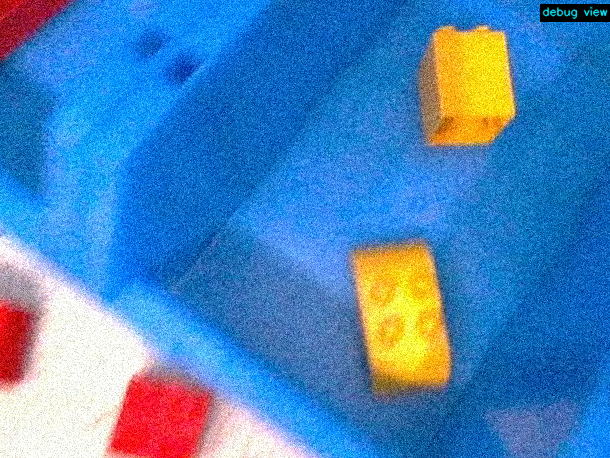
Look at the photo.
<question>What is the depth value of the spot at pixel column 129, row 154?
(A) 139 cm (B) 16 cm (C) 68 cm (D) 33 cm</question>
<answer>B</answer>
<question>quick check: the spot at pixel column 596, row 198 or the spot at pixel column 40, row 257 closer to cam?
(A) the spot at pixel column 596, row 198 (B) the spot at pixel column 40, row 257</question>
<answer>B</answer>
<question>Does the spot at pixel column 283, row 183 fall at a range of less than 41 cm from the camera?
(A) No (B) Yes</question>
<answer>B</answer>
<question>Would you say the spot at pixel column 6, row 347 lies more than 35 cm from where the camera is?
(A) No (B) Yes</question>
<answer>A</answer>
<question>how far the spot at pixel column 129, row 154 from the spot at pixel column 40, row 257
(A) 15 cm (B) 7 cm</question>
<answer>B</answer>
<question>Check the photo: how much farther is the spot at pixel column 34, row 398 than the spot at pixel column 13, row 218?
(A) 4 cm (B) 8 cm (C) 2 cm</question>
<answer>A</answer>
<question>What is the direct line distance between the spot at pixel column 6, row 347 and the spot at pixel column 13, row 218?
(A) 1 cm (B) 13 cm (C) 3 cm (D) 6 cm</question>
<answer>D</answer>
